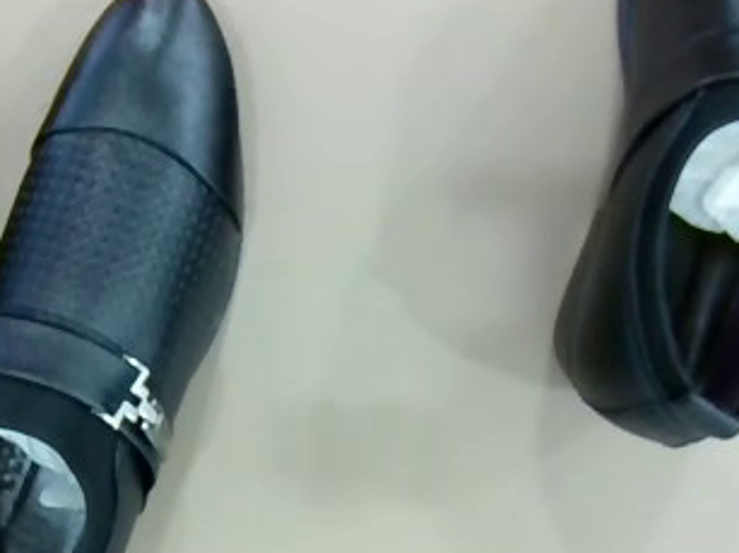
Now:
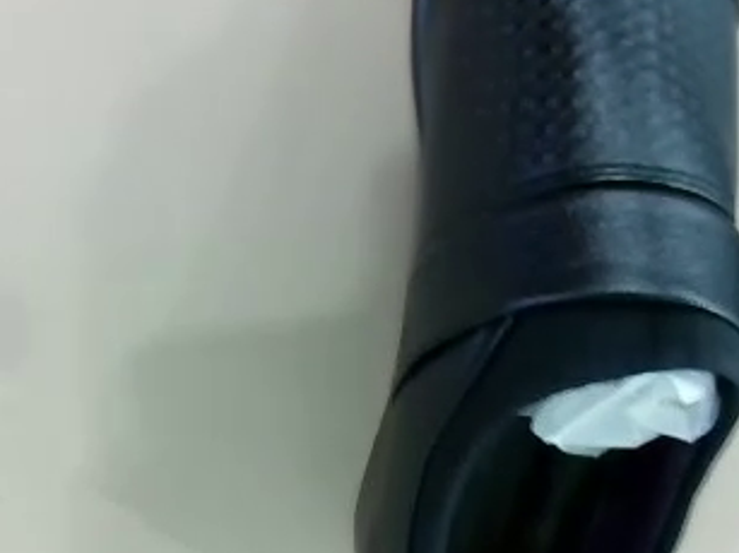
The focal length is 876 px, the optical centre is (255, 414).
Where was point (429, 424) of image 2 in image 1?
[651, 160]
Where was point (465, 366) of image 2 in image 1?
[675, 121]
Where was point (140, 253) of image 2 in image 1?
[434, 99]
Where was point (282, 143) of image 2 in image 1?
[534, 45]
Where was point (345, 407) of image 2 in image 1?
[557, 234]
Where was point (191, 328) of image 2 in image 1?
[461, 157]
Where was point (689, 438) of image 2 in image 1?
out of view
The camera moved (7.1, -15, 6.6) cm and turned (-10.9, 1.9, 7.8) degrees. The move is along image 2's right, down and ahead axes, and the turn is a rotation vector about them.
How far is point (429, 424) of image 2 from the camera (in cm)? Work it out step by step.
Match in image 1: (651, 160)
Lens distortion: too large to triangulate
Estimated depth ≈ 17.7 cm
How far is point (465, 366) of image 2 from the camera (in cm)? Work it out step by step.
Match in image 1: (675, 121)
Lens distortion: too large to triangulate
Estimated depth ≈ 16.7 cm
